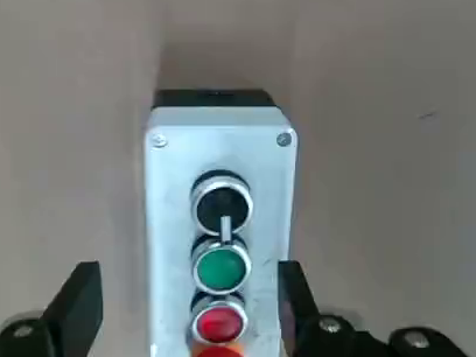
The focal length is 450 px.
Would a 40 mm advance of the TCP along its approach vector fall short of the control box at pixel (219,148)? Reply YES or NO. YES
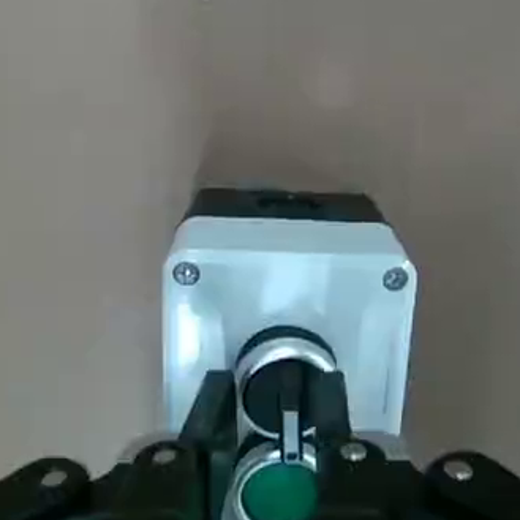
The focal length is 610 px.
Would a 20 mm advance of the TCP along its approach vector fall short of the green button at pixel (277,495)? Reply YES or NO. NO
